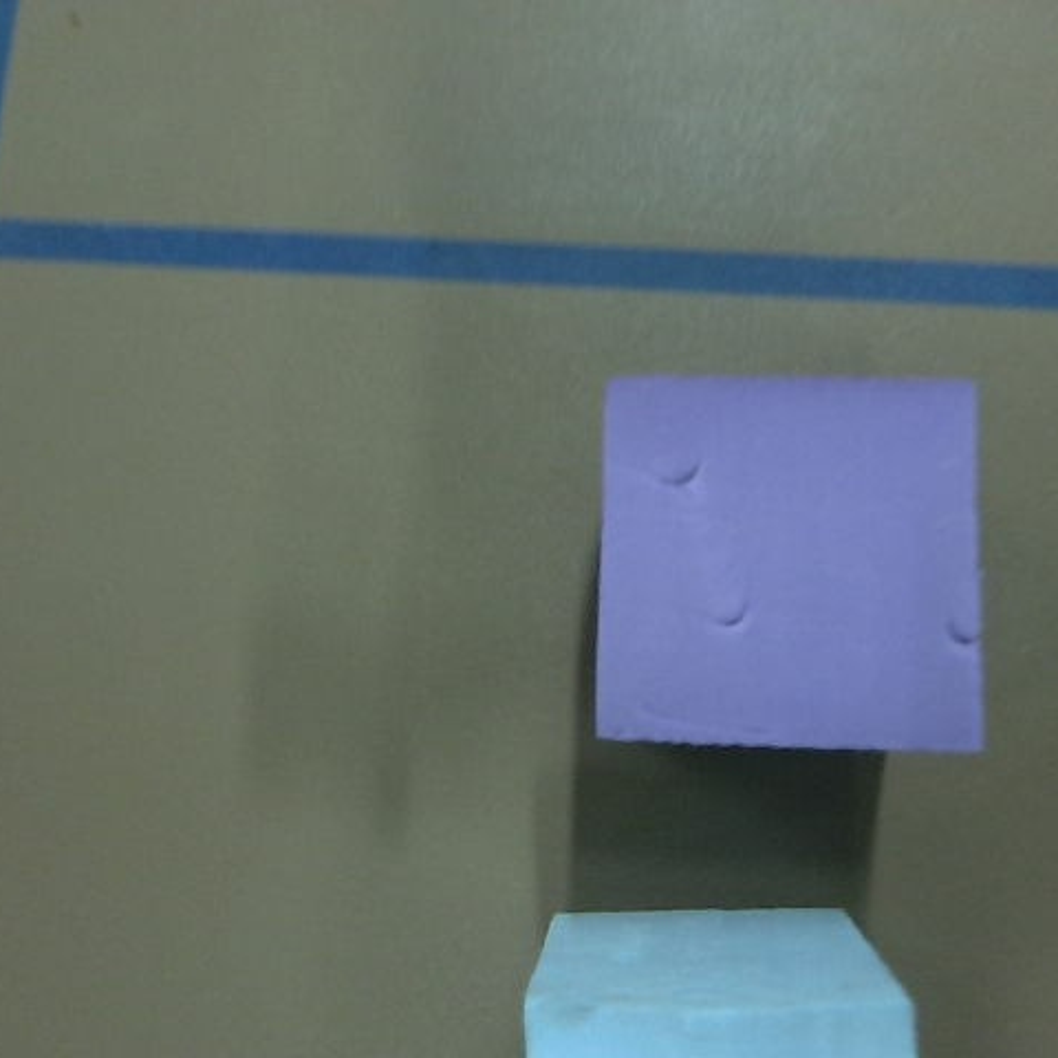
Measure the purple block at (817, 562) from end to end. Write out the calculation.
Actual size ≈ 6.7 cm
Opposite edges: (603, 560), (978, 565)
Size in the image = √((978 - 603)² + (565 - 560)²) = 375 px
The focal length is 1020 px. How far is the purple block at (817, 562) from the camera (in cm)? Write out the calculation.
Depth = focal length · actual size / size in the image = 1020 · 6.7 / 375 = 18.2 cm
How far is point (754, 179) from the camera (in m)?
0.264
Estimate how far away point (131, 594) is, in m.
0.263
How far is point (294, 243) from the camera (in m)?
0.273
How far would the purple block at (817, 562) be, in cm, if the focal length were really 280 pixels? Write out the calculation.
Depth = focal length · actual size / size in the image = 280 · 6.7 / 375 = 5.0 cm
